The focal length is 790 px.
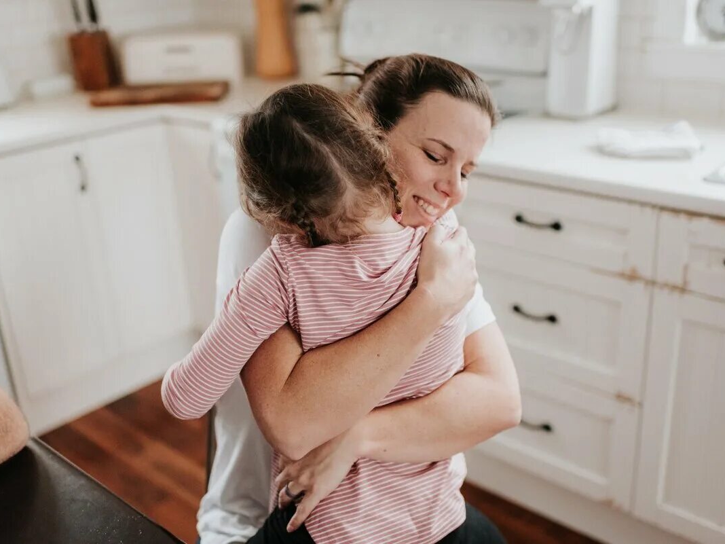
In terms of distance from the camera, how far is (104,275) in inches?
105

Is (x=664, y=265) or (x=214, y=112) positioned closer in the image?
(x=664, y=265)

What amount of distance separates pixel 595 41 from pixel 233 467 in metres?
1.55

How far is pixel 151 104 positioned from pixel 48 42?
22.9 inches

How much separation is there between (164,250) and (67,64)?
2.87 ft

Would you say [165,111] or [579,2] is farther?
[165,111]

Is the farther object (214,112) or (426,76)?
(214,112)

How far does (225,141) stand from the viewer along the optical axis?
2.39 m

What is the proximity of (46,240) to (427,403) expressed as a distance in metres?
1.80

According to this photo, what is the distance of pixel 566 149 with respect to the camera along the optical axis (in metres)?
1.92

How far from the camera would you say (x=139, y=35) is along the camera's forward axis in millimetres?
3052

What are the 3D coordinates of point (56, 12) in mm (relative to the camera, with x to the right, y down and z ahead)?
(-1137, -962, 2954)

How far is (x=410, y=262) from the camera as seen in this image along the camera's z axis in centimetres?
99

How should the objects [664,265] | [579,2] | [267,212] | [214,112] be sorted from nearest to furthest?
[267,212]
[664,265]
[579,2]
[214,112]

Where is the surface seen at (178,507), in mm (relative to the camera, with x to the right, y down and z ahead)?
(-527, 676, 2277)

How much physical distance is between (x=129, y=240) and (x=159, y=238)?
4.8 inches

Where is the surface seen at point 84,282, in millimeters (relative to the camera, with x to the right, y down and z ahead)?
(-911, 36, 2607)

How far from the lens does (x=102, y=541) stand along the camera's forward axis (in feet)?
2.63

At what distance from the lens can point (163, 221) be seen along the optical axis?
279 cm

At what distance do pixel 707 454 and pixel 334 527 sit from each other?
107cm

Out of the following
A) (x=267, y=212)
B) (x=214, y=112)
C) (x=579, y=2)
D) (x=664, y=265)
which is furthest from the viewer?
(x=214, y=112)

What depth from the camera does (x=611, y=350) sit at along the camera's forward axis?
181 centimetres

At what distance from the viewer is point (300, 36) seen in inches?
119
